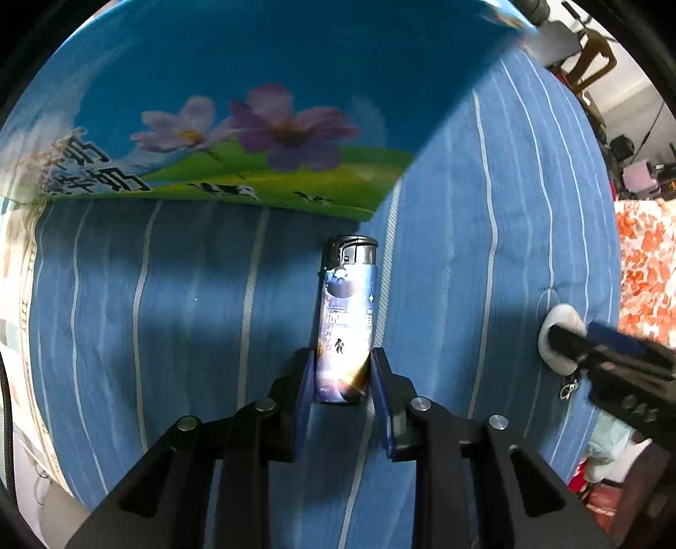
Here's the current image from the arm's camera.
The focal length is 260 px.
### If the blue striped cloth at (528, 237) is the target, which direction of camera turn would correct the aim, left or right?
right

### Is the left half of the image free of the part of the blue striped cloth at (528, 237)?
yes

